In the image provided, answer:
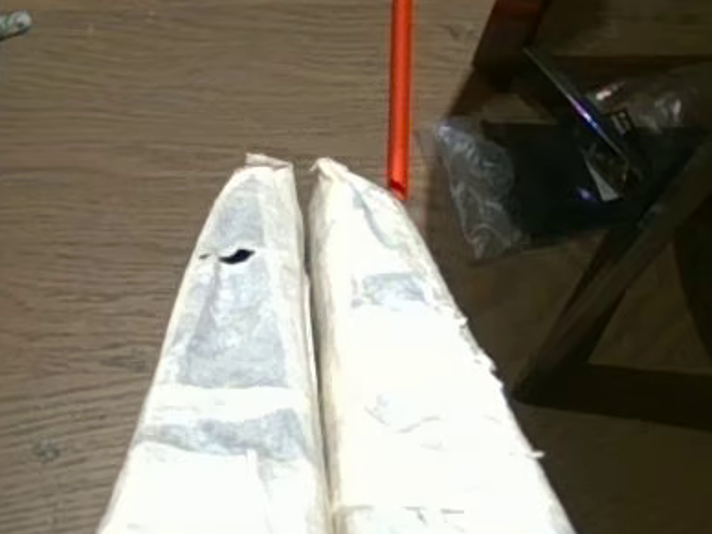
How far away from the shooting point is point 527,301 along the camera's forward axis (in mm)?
780

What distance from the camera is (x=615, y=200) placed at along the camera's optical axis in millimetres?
806

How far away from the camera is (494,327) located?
0.769m

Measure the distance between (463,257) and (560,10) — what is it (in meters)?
0.212

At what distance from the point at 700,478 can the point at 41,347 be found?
410 mm

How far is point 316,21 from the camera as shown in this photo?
33.03 inches

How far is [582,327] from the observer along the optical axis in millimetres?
646

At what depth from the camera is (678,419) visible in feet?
2.507

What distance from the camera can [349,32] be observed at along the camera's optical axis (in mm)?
838

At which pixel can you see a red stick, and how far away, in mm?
[402, 41], 838 mm

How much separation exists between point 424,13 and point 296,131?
132 millimetres

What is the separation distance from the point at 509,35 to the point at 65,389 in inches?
14.25

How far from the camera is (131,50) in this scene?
815mm

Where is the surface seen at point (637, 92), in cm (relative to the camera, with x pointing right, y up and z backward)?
(18.6, 11.8, -83.5)

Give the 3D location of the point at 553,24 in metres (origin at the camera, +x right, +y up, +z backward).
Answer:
(0.135, 0.171, -0.864)
